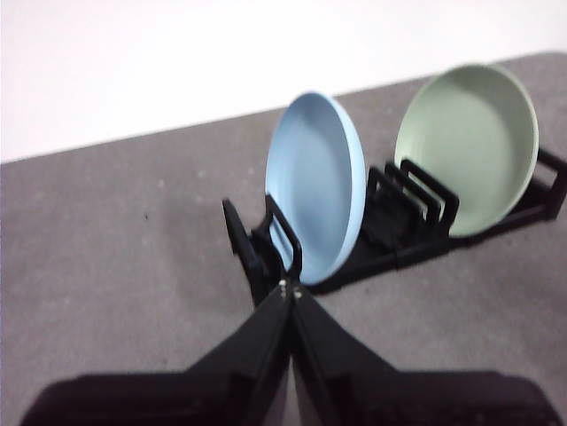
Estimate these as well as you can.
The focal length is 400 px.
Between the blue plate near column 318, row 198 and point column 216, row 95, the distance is 44 cm.
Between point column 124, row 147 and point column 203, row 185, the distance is 21 cm.
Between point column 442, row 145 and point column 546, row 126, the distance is 31 cm.
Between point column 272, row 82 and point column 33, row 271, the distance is 53 cm.
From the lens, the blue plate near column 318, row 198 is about 43 cm away.
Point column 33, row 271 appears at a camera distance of 50 cm.
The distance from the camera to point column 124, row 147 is 73 cm.
